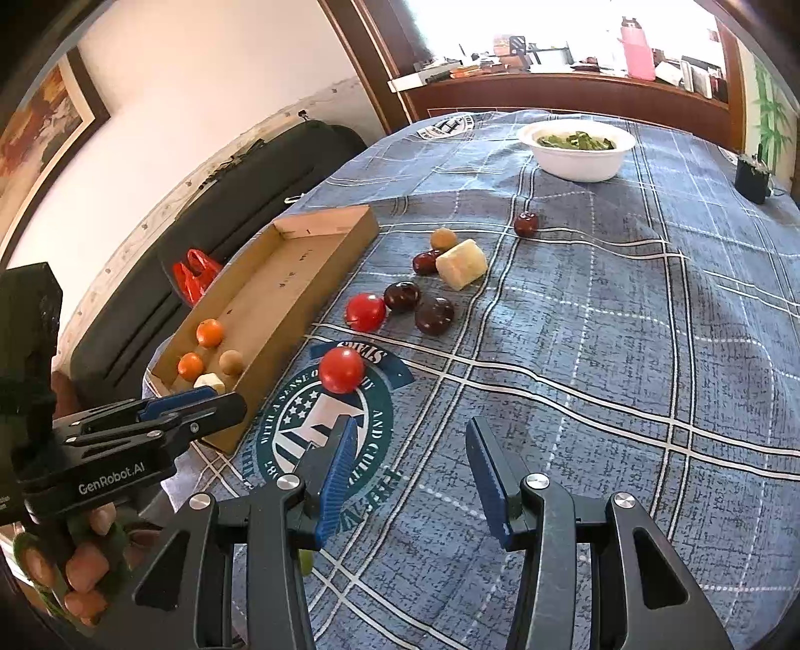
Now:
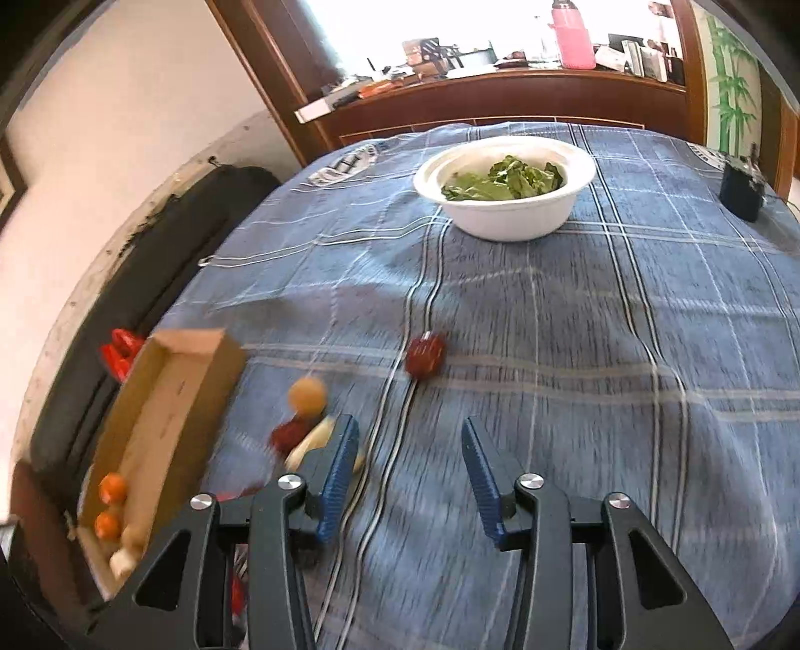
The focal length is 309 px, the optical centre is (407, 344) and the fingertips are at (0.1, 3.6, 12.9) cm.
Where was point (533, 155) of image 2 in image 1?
[597, 133]
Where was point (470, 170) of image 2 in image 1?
[554, 135]
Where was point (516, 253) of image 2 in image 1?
[581, 186]
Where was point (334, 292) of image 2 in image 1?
[458, 193]
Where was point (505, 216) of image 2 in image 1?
[576, 161]
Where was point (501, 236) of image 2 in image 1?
[571, 176]
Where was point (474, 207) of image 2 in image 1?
[557, 152]
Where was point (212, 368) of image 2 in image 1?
[352, 232]
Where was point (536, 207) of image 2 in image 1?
[596, 157]
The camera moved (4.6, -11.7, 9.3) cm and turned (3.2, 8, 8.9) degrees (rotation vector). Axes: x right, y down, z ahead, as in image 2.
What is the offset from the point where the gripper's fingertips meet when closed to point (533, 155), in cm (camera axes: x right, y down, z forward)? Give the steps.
In image 1: (597, 133)
Lens distortion: too large to triangulate
Depth by eye ≈ 22.8 cm
Right of the camera ≈ 11.6 cm
Down from the camera ≈ -17.4 cm
Offset = (right, down, depth) - fingertips = (11.6, -17.4, 22.8) - (0.1, 3.6, 12.9) = (11.5, -21.0, 9.9) cm
Between the fingers? no
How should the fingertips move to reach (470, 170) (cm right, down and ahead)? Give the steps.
In image 1: (554, 135)
Lens distortion: too large to triangulate
Depth by eye ≈ 25.6 cm
Right of the camera ≈ 5.9 cm
Down from the camera ≈ -16.5 cm
Offset = (right, down, depth) - fingertips = (5.9, -16.5, 25.6) - (0.1, 3.6, 12.9) = (5.8, -20.1, 12.7) cm
Between the fingers? no
